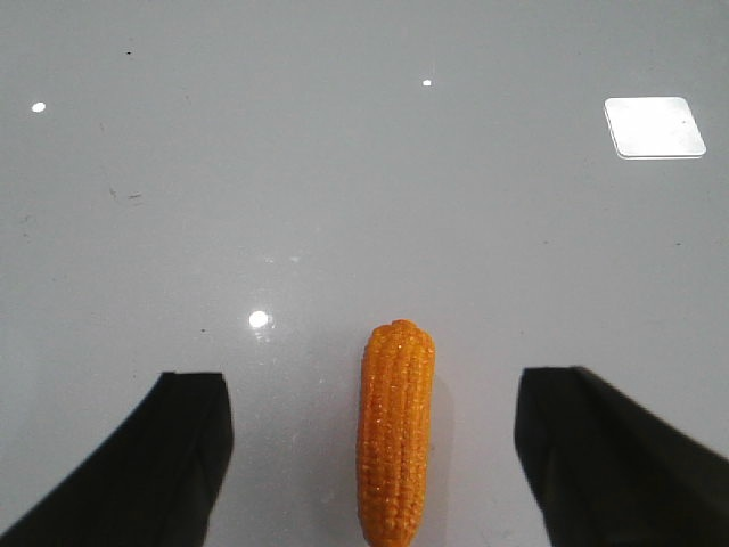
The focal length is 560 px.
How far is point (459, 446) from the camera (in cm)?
35.6
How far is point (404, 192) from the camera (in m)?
0.484
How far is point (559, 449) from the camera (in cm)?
9.2
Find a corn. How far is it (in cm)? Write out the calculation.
Location: (399, 361)
Endpoints: (358, 431), (428, 435)
Size in pixels = √((428 − 358)² + (435 − 431)²) = 70 px
Actual size ≈ 4.1 cm
Depth = focal length × actual size ÷ size in pixels = 560 × 4.1 ÷ 70 = 32.8 cm
